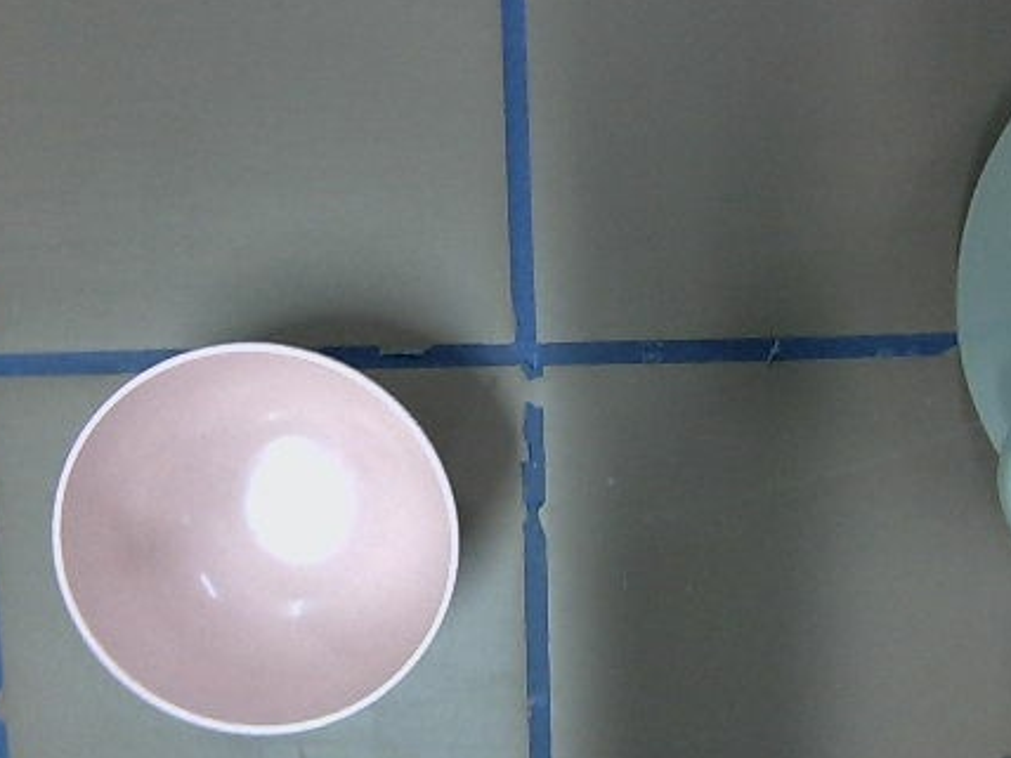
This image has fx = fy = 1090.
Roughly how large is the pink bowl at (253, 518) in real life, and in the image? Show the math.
Physical span ~ 15.4 cm
Edge pixels: (113, 396), (399, 682)
Apparent span = sqrt((399 - 113)**2 + (682 - 396)**2) = 404 px
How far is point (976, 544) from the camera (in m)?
0.502
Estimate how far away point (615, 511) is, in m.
0.498
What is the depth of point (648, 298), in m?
0.486
